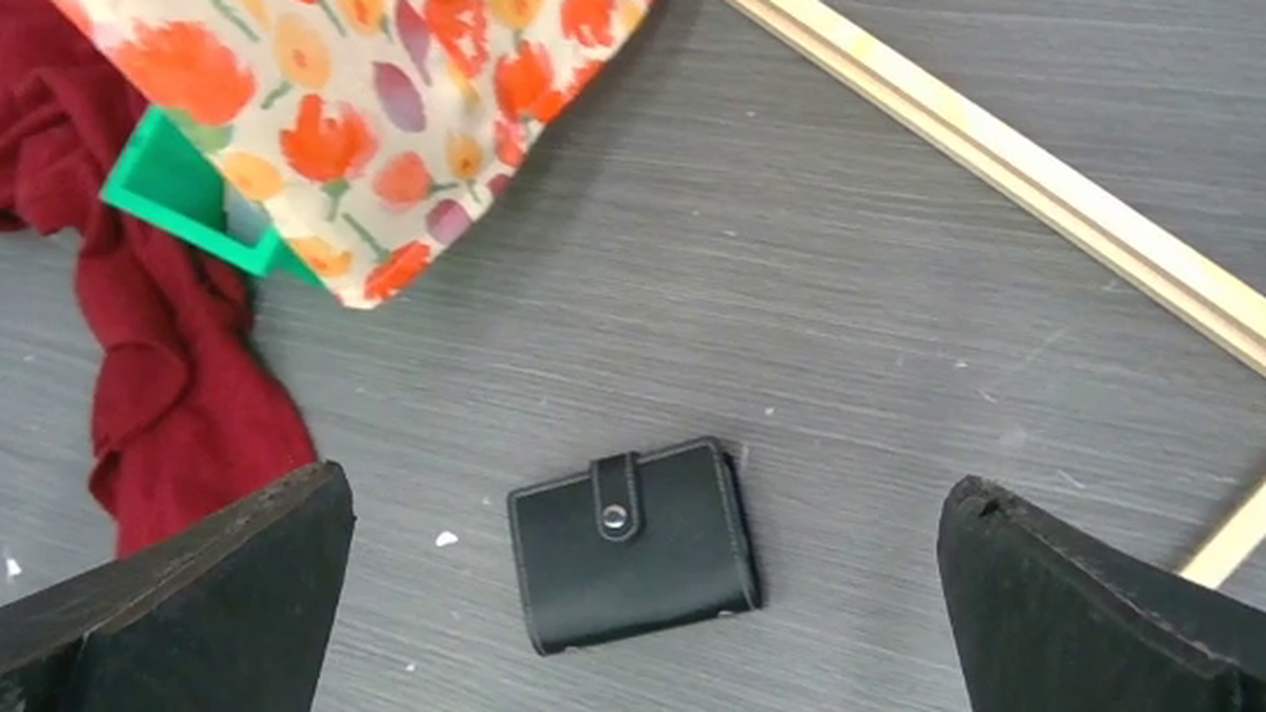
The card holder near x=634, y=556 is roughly 11cm across.
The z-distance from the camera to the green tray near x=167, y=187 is 53cm.
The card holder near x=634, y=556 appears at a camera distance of 45cm.
